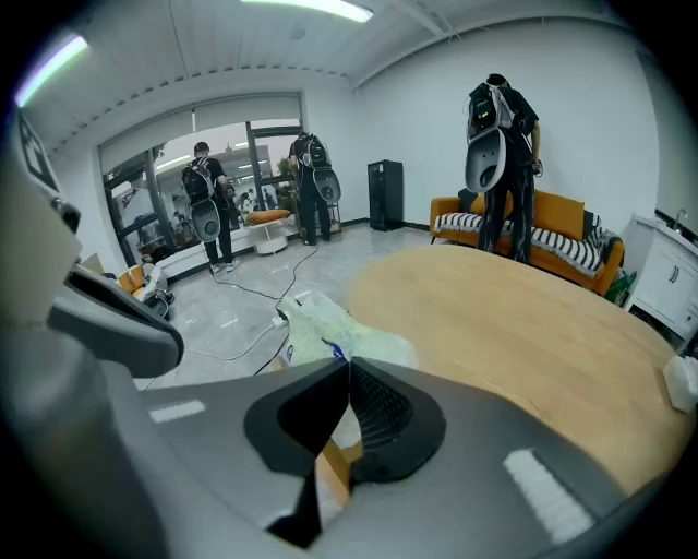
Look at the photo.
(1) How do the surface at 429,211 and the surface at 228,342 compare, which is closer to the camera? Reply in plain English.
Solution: Of the surface at 429,211 and the surface at 228,342, nearest the camera position is the surface at 228,342.
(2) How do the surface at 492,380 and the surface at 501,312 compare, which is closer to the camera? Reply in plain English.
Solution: Of the surface at 492,380 and the surface at 501,312, nearest the camera position is the surface at 492,380.
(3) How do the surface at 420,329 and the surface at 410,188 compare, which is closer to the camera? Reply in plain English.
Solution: Of the surface at 420,329 and the surface at 410,188, nearest the camera position is the surface at 420,329.
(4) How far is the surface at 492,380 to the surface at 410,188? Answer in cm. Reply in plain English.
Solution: A straight line from the surface at 492,380 to the surface at 410,188 would be 265.5 cm long.
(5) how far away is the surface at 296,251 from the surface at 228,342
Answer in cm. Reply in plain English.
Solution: The 3D distance between the surface at 228,342 and the surface at 296,251 comes to 143.5 cm.
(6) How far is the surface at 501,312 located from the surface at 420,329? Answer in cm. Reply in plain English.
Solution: The estimated distance from the surface at 420,329 to the surface at 501,312 is 15.9 cm.
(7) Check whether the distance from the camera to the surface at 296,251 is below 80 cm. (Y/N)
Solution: N
